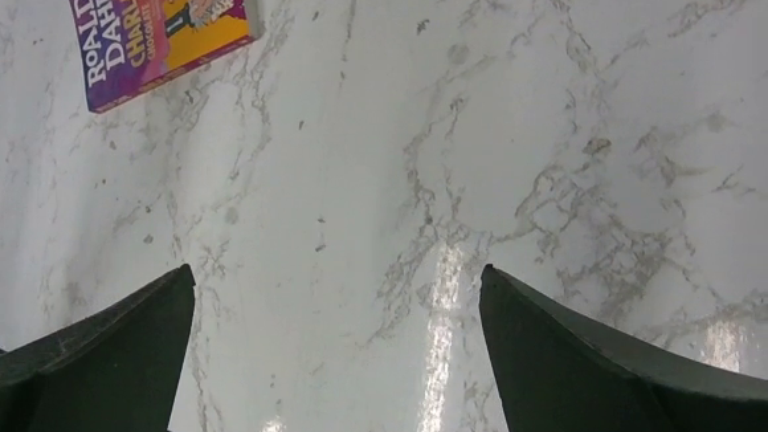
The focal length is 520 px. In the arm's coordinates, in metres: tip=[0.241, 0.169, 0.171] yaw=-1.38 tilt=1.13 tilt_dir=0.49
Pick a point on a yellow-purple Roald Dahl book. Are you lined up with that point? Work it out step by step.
Yellow-purple Roald Dahl book: pixel (163, 3)
Where the gripper would land if it went straight down: (490, 291)
Offset right in the picture ≈ -0.246 m
Offset up in the picture ≈ 0.239 m
Picture right, in the arm's axes = (cos(yaw), sin(yaw)) = (cos(-1.38), sin(-1.38)) = (0.190, -0.982)
Picture up, in the arm's axes = (-sin(yaw), cos(yaw)) = (0.982, 0.190)
Move = offset right × picture right + offset up × picture up = -0.246 × (0.190, -0.982) + 0.239 × (0.982, 0.190) = (0.188, 0.287) m
New position = tip + move = (0.241, 0.169) + (0.188, 0.287) = (0.429, 0.456) m
Distance to move = √(0.188² + 0.287²) = 0.343 m
Lined up (within 0.02 m)? 0.343 ≥ 0.02, so no
